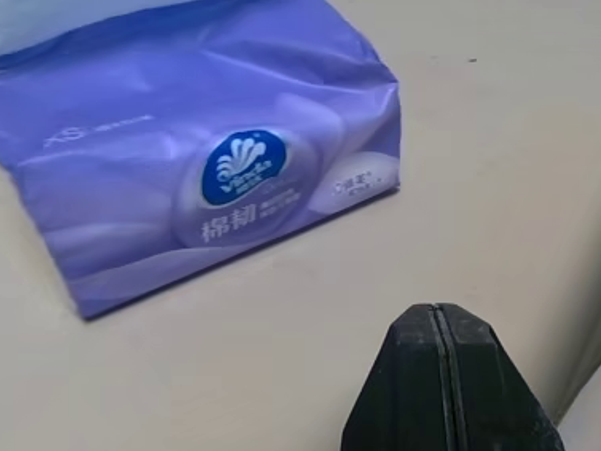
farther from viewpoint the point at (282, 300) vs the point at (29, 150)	the point at (282, 300)
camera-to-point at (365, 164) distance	21.2cm
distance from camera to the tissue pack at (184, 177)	17.9cm
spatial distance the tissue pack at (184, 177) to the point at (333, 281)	5.7cm
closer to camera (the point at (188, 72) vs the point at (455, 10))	the point at (188, 72)
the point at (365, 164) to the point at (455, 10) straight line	18.4cm
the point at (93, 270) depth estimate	18.5cm
